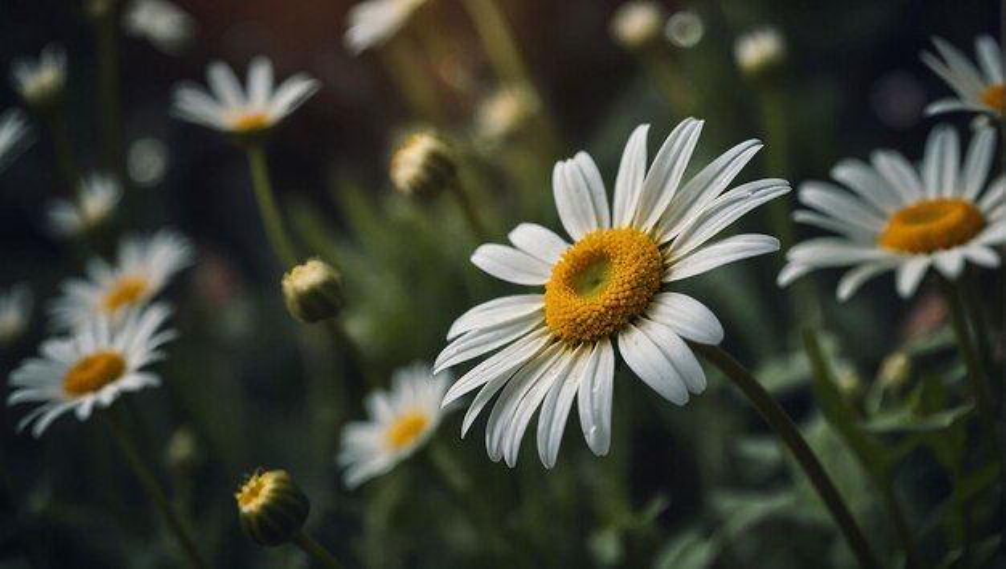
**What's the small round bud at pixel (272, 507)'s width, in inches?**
I'd say 0.5 inches.

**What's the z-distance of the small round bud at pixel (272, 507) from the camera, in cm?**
Roughly 26.9 centimeters from the viewpoint.

